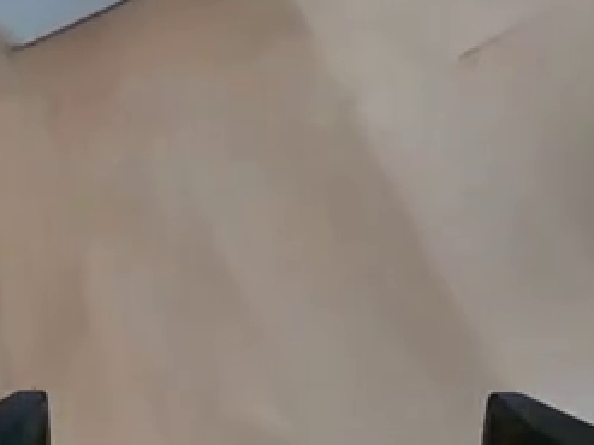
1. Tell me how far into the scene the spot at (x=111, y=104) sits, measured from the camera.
About 40.5 cm
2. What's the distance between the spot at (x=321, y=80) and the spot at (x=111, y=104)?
About 11.8 cm
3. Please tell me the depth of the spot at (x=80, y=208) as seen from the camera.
About 37.4 cm
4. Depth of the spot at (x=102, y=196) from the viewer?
About 37.3 cm
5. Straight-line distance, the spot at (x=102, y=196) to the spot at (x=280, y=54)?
About 10.8 cm
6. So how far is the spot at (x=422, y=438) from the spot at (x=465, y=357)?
About 3.1 cm
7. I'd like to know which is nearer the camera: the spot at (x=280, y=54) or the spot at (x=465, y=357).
The spot at (x=465, y=357)
